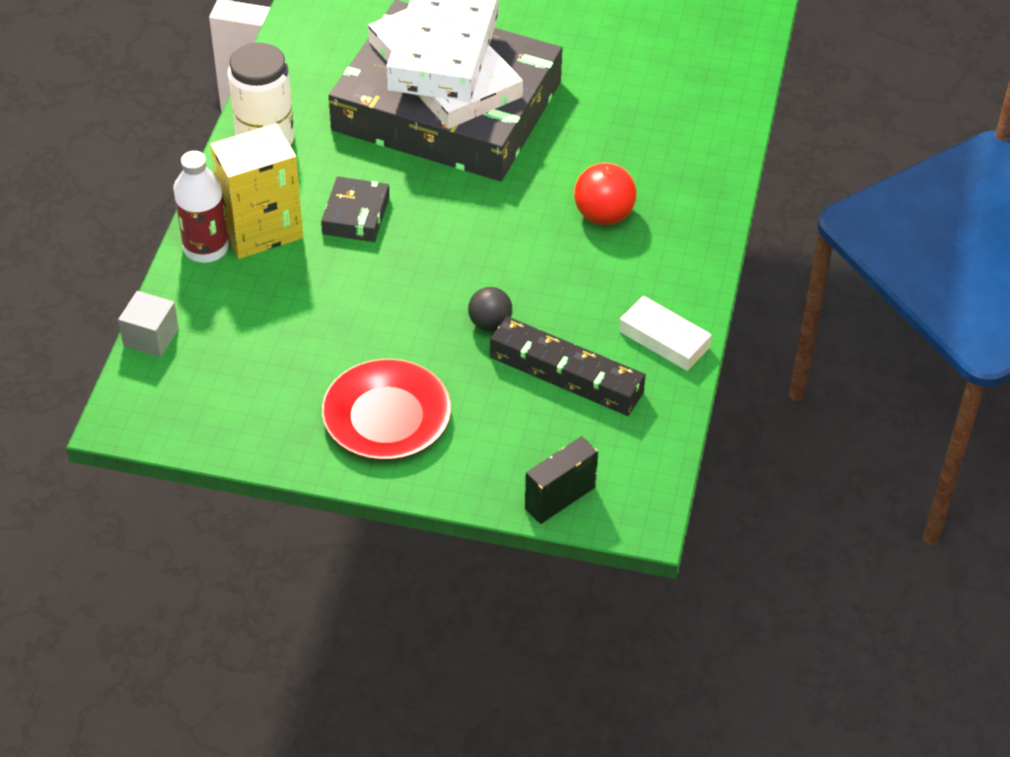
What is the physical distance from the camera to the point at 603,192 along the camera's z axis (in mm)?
2708

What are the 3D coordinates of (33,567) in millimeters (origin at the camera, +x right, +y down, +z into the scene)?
(-805, 322, 3536)

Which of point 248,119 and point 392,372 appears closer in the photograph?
point 392,372

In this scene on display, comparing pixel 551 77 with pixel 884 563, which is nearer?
pixel 551 77

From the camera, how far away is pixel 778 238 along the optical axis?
4.055m

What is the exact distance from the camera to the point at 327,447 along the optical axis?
2.518 meters

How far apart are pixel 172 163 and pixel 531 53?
57.78 inches

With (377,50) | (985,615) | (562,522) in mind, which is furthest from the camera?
(985,615)

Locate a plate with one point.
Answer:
(386, 408)

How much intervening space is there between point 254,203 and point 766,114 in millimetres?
746

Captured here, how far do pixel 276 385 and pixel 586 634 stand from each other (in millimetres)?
1062

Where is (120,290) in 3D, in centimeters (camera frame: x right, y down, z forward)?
(-73.1, -16.8, 394.7)

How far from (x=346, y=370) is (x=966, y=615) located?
1.387 m

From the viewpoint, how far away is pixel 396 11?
2.937 meters

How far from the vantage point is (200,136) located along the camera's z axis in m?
4.220

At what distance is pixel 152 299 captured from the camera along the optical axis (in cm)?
260.1

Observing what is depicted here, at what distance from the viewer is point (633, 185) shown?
2.733 meters

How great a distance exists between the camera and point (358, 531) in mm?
3591
